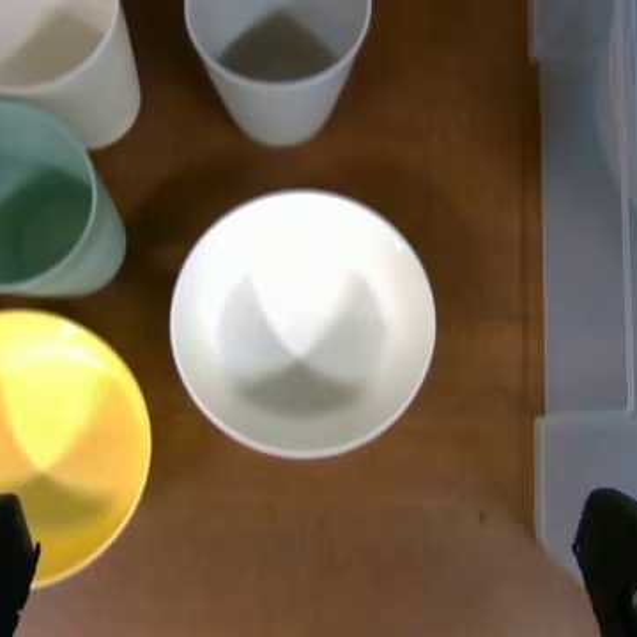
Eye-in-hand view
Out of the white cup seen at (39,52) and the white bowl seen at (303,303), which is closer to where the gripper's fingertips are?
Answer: the white bowl
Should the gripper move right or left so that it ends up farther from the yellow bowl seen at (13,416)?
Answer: right
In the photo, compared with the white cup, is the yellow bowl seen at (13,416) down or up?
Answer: down
